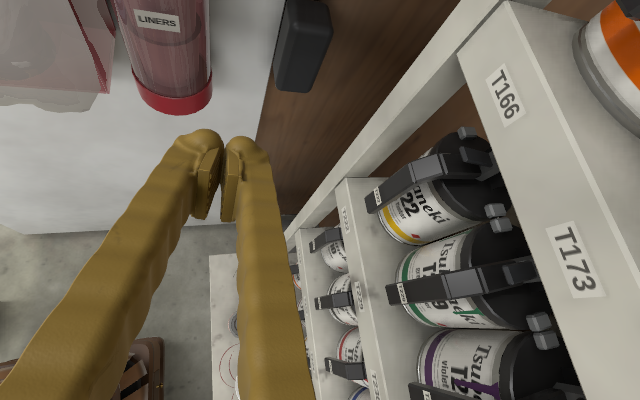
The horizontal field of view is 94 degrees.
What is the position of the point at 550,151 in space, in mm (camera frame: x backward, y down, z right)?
(-176, -28, 134)

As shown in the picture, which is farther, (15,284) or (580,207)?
(15,284)

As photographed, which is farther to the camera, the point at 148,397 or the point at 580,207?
the point at 148,397

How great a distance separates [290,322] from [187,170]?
95 millimetres

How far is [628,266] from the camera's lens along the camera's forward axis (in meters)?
0.144

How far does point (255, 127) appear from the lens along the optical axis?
867mm

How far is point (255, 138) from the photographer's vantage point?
0.922 m

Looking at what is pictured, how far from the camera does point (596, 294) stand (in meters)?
0.156

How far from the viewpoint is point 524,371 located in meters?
0.265

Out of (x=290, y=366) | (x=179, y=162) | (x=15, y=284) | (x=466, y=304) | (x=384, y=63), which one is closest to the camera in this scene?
(x=290, y=366)

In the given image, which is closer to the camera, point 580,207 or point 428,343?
point 580,207

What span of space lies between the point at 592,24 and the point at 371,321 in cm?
34.7

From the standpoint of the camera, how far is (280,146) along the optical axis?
1.014 meters

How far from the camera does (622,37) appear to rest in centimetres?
17.5

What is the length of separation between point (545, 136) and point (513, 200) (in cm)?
4.3

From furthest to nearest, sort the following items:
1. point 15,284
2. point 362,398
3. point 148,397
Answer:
point 15,284 > point 148,397 > point 362,398

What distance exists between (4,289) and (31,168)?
2.726ft

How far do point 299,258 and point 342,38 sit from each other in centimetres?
48.9

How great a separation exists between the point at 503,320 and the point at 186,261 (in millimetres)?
1583

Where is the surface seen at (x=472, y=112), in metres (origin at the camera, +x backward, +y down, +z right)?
(-0.715, -0.207, 0.361)

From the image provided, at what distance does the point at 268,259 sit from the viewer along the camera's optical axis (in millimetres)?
118

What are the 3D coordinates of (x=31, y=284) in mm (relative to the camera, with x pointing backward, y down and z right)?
(-1355, 380, -1296)

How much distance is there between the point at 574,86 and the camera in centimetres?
18.6
